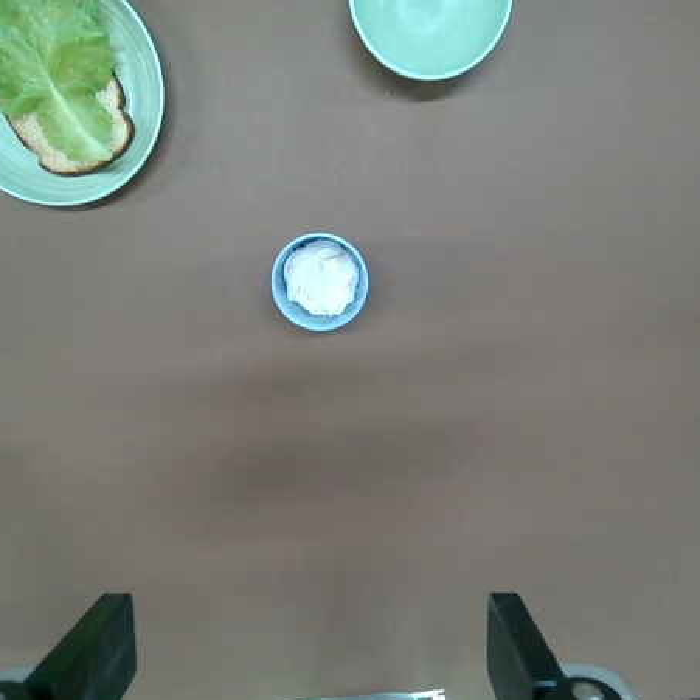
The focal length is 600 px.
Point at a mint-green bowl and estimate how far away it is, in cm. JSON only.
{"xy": [427, 39], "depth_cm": 52.7}
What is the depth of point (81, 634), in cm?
12.8
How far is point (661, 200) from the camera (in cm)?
58.4
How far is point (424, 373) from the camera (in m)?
0.617
